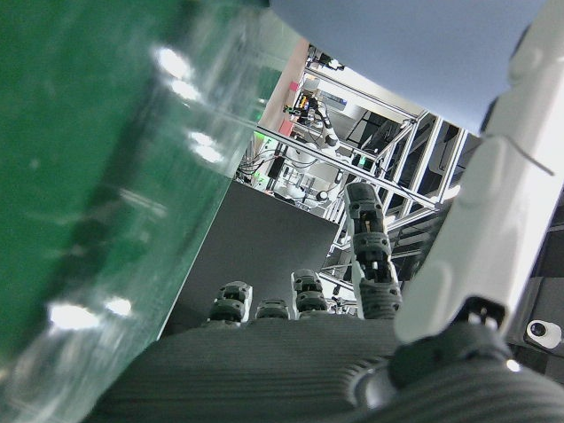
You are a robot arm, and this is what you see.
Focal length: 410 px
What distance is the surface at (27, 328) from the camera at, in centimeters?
8.5 centimeters.
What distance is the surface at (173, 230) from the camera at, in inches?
7.6 inches.
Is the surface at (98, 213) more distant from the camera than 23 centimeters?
No.
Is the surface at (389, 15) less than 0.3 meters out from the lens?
Yes.
